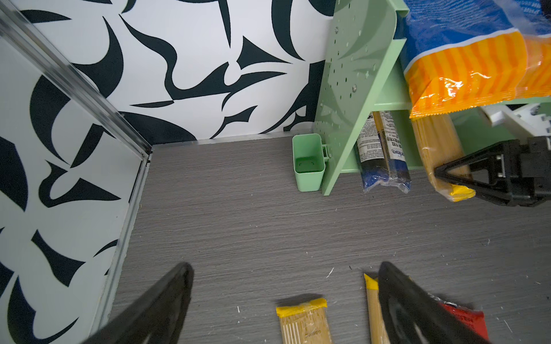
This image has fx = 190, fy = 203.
Relative to the camera, the point at (196, 98) sits at a depth of 475 millimeters.
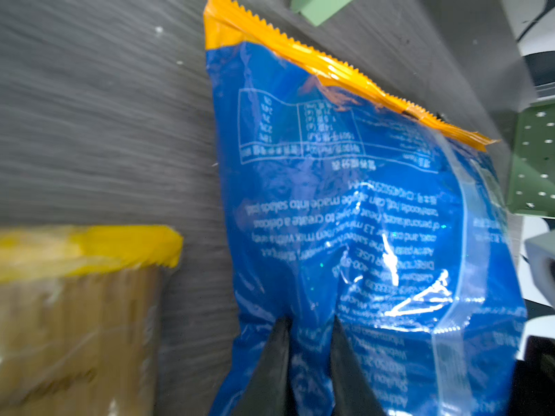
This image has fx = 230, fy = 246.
Relative to the camera, the point at (424, 328) sits at a depth of 97 millimeters.
